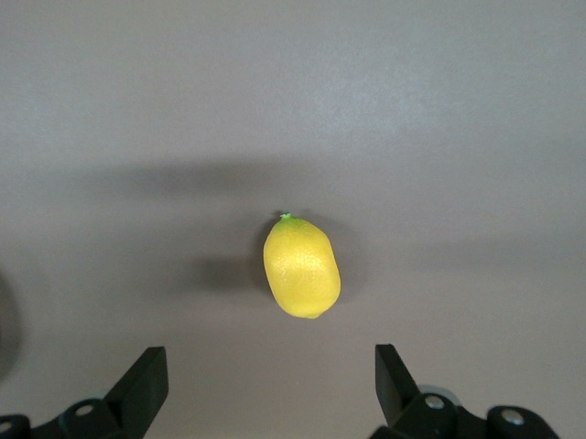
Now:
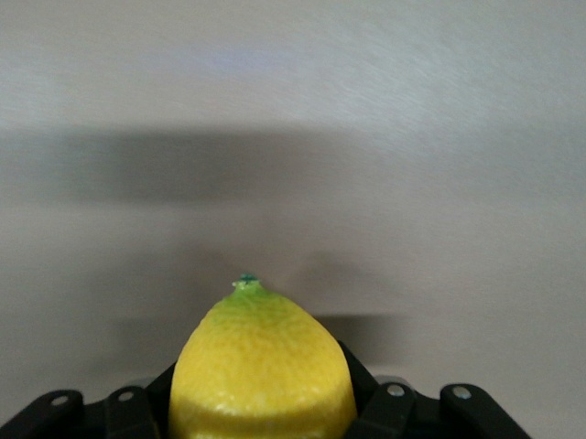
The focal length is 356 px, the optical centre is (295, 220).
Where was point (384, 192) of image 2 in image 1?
[318, 185]
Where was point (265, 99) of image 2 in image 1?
[260, 146]
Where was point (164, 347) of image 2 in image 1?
[216, 268]
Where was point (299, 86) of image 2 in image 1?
[275, 139]
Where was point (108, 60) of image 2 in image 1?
[190, 132]
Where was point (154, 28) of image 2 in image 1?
[210, 118]
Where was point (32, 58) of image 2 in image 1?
[157, 133]
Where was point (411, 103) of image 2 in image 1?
[326, 144]
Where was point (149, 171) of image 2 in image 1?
[208, 181]
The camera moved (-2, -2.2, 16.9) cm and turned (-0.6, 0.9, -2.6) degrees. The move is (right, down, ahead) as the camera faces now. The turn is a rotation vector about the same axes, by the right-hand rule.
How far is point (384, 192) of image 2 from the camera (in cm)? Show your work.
Same point in image 1: (318, 185)
Lens distortion: small
Without the rotation = (318, 185) rotated by (0.6, -0.9, 2.6) degrees = (314, 182)
Shift in x = 314 − 384 = -70 px
Pixels from centre = 314 − 295 = 19 px
Depth = (focal length × move right − pixels from centre × move ahead) / shift = (356 × (-2) − 19 × 16.9) / (-70) = (-712 − 321.1) / (-70) = -1033.1 / (-70) = 14.8 cm
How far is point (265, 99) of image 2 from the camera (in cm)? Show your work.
Same point in image 1: (260, 146)
Lens distortion: small
Without the rotation = (260, 146) rotated by (0.6, -0.9, 2.6) degrees = (258, 140)
Shift in y = 140 − 99 = 41 px
Pixels from centre = 140 − 220 = -80 px
Depth = (focal length × move down − pixels from centre × move ahead) / shift = (356 × (-2.2) − (-80) × 16.9) / 41 = (-783.2 − (-1352)) / 41 = 568.8 / 41 = 13.9 cm
